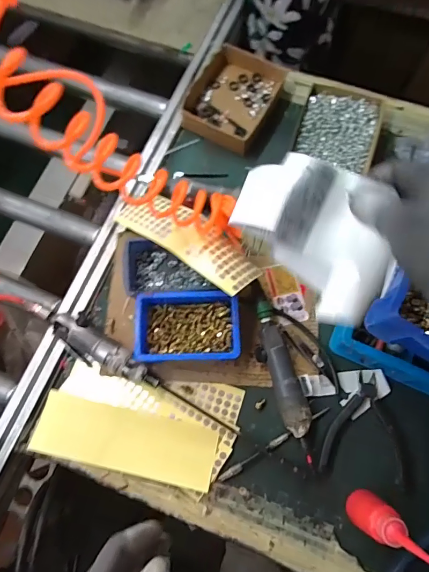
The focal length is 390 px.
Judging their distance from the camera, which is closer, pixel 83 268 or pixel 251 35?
pixel 83 268

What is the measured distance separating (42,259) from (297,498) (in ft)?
2.445

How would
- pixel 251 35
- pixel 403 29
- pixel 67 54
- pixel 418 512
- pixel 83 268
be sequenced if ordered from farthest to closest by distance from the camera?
1. pixel 403 29
2. pixel 67 54
3. pixel 251 35
4. pixel 83 268
5. pixel 418 512

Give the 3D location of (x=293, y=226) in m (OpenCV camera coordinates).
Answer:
(0.065, -0.049, 0.324)

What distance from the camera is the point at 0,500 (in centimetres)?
62.2

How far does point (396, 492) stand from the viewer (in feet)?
1.746

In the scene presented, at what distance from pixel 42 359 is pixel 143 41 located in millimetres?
672

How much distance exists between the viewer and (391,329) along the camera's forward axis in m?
0.482

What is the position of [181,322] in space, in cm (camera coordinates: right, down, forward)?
(-5.0, 5.5, 58.8)

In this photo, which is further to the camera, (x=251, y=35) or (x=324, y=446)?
(x=251, y=35)

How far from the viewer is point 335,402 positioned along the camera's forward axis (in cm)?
57.8

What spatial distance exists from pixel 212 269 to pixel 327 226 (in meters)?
0.266

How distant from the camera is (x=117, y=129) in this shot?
1345mm

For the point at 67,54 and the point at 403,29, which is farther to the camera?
the point at 403,29

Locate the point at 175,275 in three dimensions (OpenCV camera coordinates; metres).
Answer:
(-0.062, -0.018, 0.625)

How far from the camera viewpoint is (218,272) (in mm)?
554

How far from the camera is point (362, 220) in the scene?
11.82 inches

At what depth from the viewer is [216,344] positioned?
1.860 ft

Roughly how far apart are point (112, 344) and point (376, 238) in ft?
1.330

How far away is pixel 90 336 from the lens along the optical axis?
1.882 feet

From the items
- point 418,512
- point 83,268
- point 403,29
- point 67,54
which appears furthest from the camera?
point 403,29

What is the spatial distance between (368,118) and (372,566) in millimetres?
683

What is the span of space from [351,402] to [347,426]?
1.32 inches
